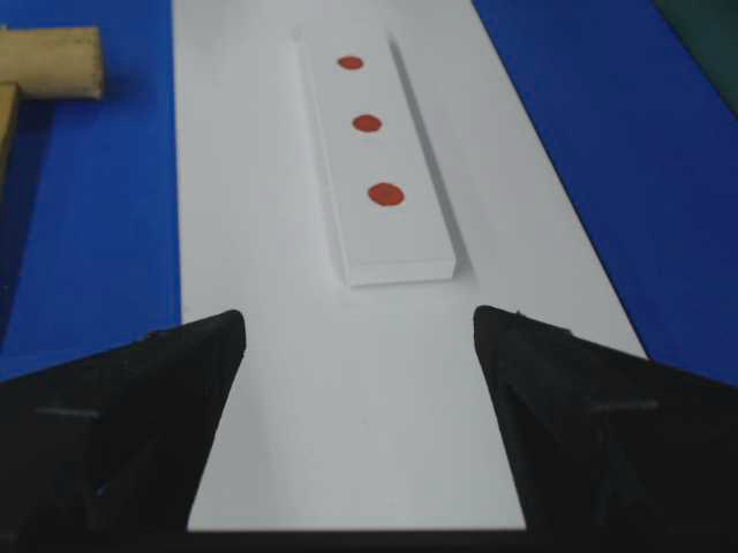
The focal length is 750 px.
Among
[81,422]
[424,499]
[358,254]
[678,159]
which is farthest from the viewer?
[678,159]

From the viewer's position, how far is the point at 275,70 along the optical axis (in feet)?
1.601

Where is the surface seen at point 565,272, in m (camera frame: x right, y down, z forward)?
(0.105, -0.008, 0.392)

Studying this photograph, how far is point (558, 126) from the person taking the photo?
0.479m

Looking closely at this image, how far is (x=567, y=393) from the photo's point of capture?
99 mm

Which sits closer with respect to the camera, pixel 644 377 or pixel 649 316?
pixel 644 377

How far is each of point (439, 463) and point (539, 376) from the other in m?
0.215

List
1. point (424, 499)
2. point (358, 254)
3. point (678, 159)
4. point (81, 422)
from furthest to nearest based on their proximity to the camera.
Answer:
point (678, 159), point (358, 254), point (424, 499), point (81, 422)

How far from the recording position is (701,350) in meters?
0.369

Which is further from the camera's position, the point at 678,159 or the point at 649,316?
the point at 678,159

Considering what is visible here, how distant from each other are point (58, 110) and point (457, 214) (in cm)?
24.9

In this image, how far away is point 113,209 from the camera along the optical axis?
1.328ft

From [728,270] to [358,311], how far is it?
20.5 cm

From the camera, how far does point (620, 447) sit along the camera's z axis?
81mm

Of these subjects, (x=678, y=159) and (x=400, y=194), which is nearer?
(x=400, y=194)

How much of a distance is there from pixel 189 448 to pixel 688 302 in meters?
0.323

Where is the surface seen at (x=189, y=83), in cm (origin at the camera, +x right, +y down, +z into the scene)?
(-11.0, -12.9, 47.3)

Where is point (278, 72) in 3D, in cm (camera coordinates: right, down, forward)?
(-5.6, -14.0, 48.7)

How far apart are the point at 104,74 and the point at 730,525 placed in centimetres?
46.1

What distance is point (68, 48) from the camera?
1.450ft

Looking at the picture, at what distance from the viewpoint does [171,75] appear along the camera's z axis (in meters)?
0.483

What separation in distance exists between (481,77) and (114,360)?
0.434 meters

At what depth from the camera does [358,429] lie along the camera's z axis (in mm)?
326
